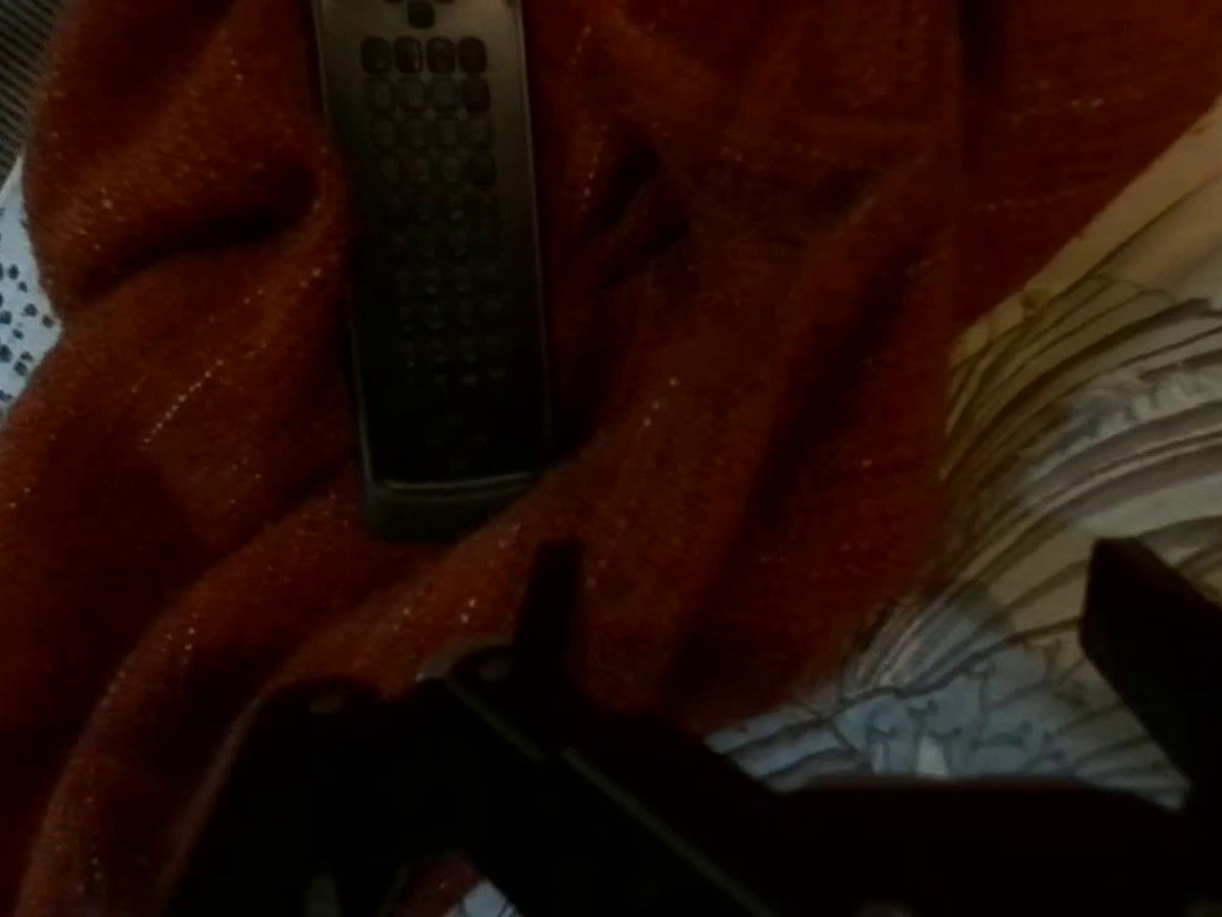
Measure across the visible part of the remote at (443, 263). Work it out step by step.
True size ≈ 4.4 cm
Endpoints: (353, 273), (539, 254)
Size in the image = sqrt((539 - 353)^2 + (273 - 254)^2) = 187 px
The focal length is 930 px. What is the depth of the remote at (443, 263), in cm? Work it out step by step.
Depth = focal length * true size / size in the image = 930 * 4.4 / 187 = 21.9 cm
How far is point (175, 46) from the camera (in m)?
0.210
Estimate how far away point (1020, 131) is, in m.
0.206
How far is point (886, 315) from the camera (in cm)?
18.3
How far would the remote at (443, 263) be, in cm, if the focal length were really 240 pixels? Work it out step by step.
Depth = focal length * true size / size in the image = 240 * 4.4 / 187 = 5.6 cm
